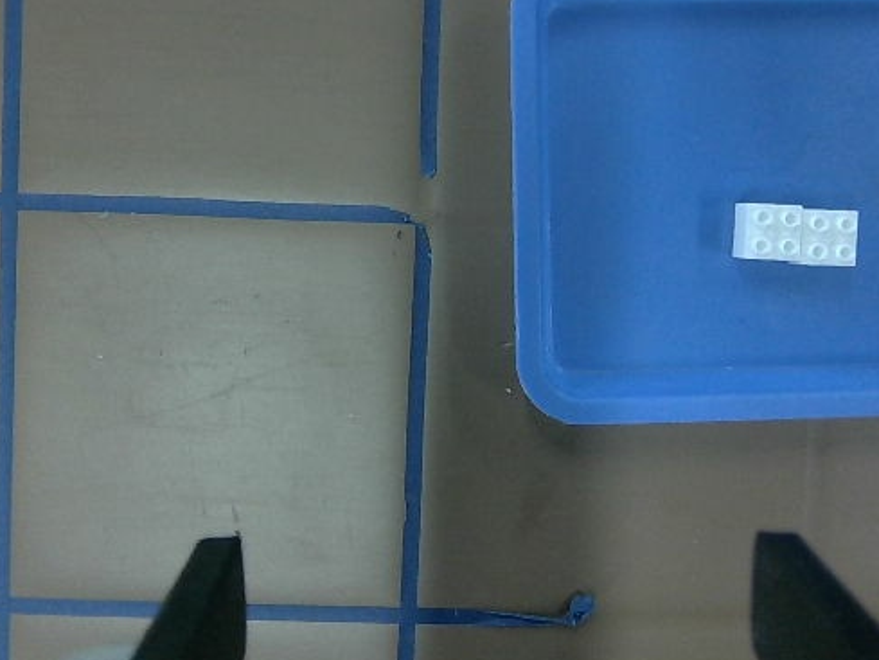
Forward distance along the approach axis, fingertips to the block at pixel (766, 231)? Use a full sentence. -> Only counting the approach direction, the block at pixel (766, 231) is forward of the fingertip plane by 32 cm.
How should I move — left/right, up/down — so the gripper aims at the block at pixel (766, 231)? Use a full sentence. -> To aim the arm at the block at pixel (766, 231), jog it 17 cm right and 3 cm up.
